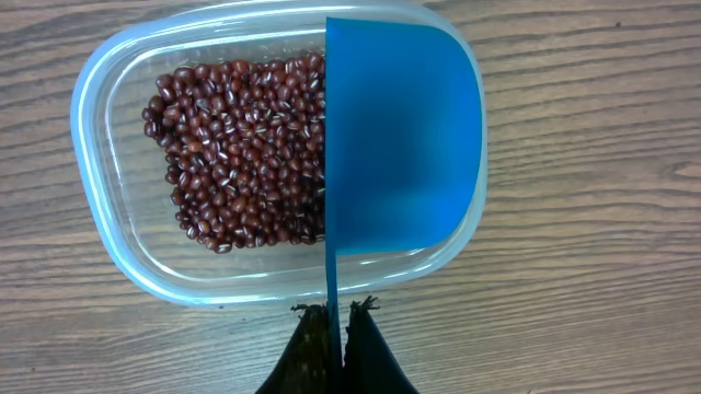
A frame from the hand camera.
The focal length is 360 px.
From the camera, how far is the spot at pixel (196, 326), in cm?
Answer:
It's about 23.3 cm away.
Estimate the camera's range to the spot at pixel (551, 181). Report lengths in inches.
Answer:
Approximately 9.0 in.
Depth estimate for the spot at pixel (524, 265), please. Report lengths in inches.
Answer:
Approximately 9.6 in.
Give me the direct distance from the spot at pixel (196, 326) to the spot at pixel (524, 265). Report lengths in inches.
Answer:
Best guess: 8.8 in.
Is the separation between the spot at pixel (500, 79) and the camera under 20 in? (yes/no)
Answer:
Yes.
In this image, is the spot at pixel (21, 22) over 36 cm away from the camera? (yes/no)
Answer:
No.
